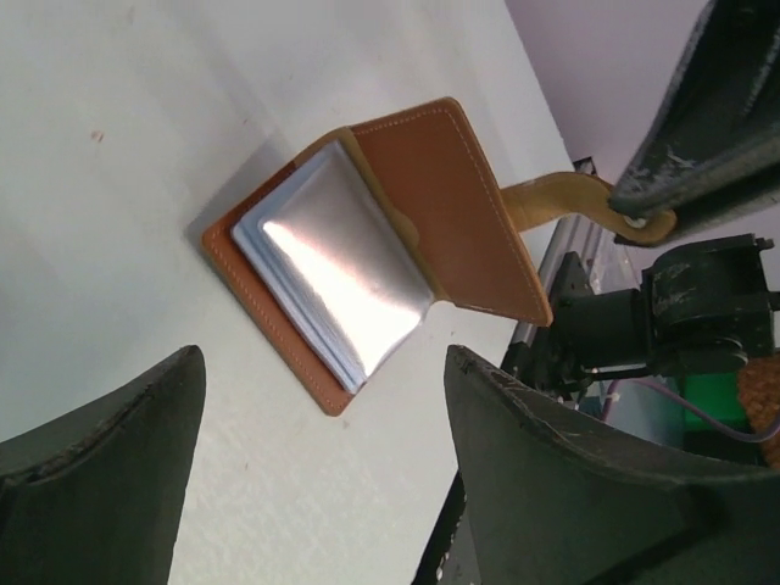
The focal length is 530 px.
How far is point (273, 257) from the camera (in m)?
0.21
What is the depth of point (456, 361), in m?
0.13
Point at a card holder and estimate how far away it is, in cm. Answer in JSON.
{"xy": [414, 152], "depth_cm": 20.1}
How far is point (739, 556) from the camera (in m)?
0.05
